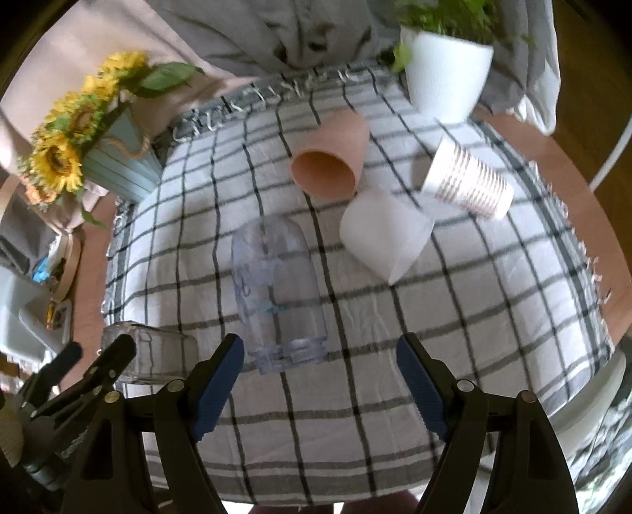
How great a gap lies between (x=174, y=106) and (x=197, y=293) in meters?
0.383

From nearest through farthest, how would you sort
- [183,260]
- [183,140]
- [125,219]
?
[183,260]
[125,219]
[183,140]

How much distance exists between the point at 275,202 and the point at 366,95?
27.3 cm

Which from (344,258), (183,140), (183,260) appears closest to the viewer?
(344,258)

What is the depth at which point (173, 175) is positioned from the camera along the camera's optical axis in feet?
1.145

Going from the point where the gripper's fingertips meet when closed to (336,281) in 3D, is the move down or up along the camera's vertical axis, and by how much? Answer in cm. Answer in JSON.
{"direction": "up", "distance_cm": 2.8}

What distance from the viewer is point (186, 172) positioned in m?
0.341

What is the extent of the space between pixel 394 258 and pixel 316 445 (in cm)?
17.1

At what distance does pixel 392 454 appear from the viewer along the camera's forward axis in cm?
16.0

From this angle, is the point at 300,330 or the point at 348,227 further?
the point at 348,227

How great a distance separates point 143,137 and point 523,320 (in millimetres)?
569

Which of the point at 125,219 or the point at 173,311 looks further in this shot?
the point at 125,219

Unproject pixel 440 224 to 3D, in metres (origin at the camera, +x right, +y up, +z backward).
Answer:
(0.127, 0.050, -0.231)

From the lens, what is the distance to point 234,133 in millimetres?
358

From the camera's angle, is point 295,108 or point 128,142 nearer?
point 128,142

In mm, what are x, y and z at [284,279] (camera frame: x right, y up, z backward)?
(-24, -5, -170)

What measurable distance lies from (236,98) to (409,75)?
1.003ft

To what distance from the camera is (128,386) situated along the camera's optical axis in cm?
22.0

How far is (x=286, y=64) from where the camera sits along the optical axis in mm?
324

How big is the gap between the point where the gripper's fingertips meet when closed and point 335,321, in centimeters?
8.7

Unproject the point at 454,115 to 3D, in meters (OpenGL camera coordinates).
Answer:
(0.208, 0.242, -0.277)

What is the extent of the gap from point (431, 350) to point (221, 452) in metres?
0.228

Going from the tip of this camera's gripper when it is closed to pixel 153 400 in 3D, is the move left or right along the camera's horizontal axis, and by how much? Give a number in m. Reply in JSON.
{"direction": "left", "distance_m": 0.058}

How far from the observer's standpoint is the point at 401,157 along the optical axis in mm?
274

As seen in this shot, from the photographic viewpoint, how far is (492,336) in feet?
0.593

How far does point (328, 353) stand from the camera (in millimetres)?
205

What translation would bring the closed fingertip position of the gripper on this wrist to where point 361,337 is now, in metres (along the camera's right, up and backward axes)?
(0.035, -0.021, -0.076)
